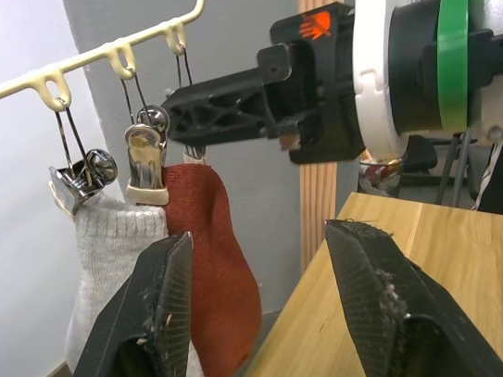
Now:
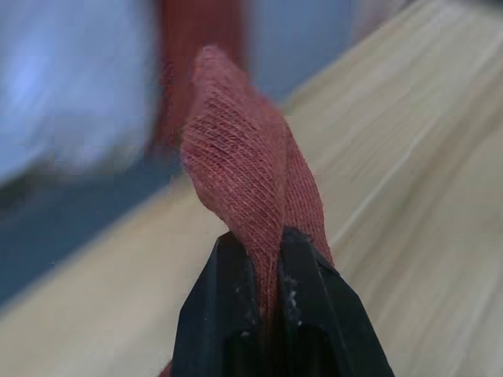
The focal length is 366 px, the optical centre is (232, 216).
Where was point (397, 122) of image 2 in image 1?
hidden
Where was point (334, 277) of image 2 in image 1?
on the gripper
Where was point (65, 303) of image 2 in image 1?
out of view
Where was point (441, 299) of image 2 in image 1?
out of view
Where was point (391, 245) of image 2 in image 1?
out of view
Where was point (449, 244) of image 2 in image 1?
out of view
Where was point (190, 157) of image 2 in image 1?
moved
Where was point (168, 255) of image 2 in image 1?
out of view
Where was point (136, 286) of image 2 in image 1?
out of view
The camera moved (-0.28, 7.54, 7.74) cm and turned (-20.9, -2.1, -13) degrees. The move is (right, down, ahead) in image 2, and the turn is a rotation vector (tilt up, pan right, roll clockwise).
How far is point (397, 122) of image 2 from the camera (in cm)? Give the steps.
Match in image 1: hidden, so can't triangulate
Depth ≈ 25.6 cm
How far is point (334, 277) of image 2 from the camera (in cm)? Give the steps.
Match in image 1: it moves with the camera, so can't triangulate
Depth ≈ 7.1 cm
